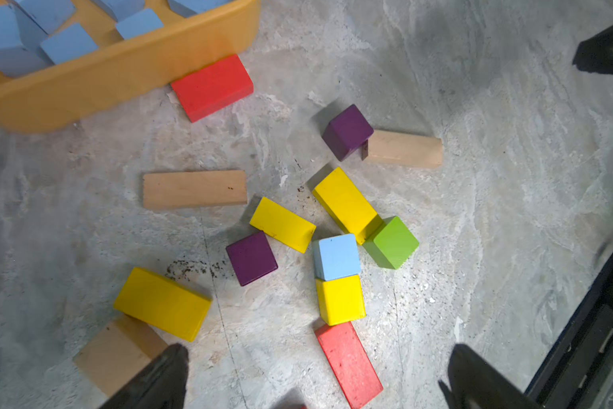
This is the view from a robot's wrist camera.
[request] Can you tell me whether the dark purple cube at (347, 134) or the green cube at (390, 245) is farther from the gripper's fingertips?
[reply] The dark purple cube
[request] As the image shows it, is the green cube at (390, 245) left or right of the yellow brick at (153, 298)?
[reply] Right
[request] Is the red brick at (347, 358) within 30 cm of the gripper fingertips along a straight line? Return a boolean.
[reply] True
